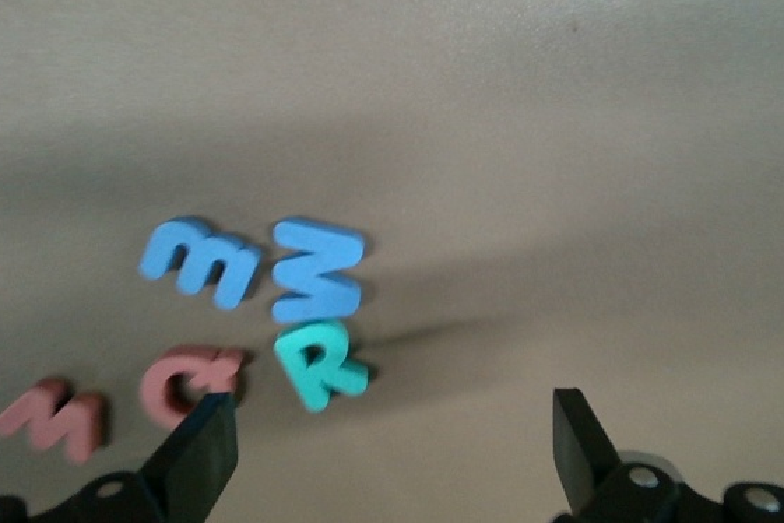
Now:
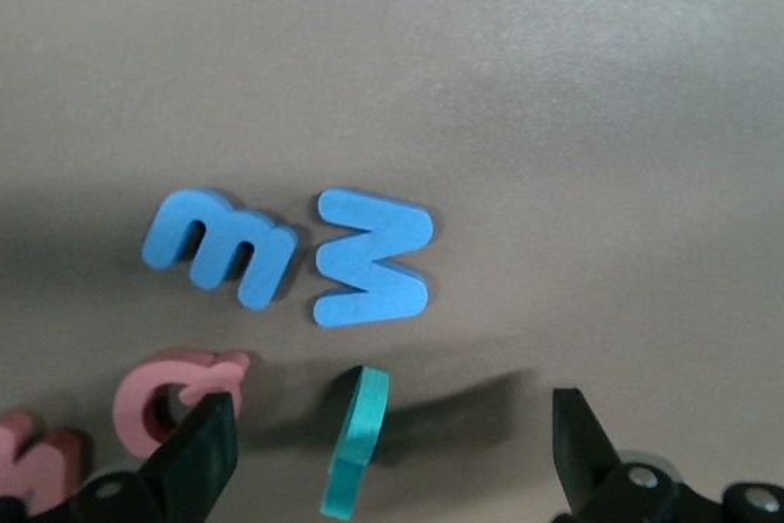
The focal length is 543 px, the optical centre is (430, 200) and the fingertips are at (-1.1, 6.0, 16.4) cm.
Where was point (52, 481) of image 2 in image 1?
[80, 432]
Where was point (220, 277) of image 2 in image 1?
[200, 285]
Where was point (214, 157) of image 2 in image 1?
[193, 193]
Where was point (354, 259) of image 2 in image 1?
[301, 274]
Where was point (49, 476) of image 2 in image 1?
[77, 428]
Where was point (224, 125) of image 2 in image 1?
[200, 169]
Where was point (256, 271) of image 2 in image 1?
[227, 282]
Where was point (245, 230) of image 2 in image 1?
[218, 251]
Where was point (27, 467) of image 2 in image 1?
[60, 420]
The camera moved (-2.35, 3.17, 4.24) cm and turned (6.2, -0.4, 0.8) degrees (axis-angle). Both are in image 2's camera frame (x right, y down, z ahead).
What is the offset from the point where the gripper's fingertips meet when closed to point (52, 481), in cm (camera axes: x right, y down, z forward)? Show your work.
Same point in image 1: (80, 432)
Lens distortion: small
Corrected for the turn = (80, 432) rotated by (-6.2, 0.4, -0.8) degrees = (70, 509)
Disparity in y = 509 - 481 = 28 px
Pixels from centre = 509 - 200 = 309 px
Depth = (focal length · move down - pixels from centre · move ahead) / disparity = (543 · 3.17 - 309 · 4.24) / 28 = (1721.31 - 1310.16) / 28 = 411.15 / 28 = 14.7 cm
Right of the camera = (x - centre x) · depth / focal length = (52 - 430) · 14.7 / 543 = -10.2 cm
Down from the camera = (y - centre y) · depth / focal length = (481 - 200) · 14.7 / 543 = 7.6 cm
Offset = (right, down, depth) - fingertips = (-10.2, 7.6, 14.7) - (-1.1, 6.0, 16.4) = (-9.1, 1.6, -1.7) cm
Is that point where the fingertips would close? no
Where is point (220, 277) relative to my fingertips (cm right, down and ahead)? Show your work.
Same point in image 1: (200, 285)
Lens distortion: small
Corrected for the turn = (200, 285) rotated by (-6.2, 0.4, -0.8) degrees = (201, 349)
Disparity in y = 349 - 277 = 72 px
Pixels from centre = 349 - 200 = 149 px
Depth = (focal length · move down - pixels from centre · move ahead) / disparity = (543 · 3.17 - 149 · 4.24) / 72 = (1721.31 - 631.76) / 72 = 1089.55 / 72 = 15.1 cm
Right of the camera = (x - centre x) · depth / focal length = (220 - 430) · 15.1 / 543 = -5.8 cm
Down from the camera = (y - centre y) · depth / focal length = (277 - 200) · 15.1 / 543 = 2.1 cm
Offset = (right, down, depth) - fingertips = (-5.8, 2.1, 15.1) - (-1.1, 6.0, 16.4) = (-4.7, -3.9, -1.3) cm
Is that point where the fingertips would close? no
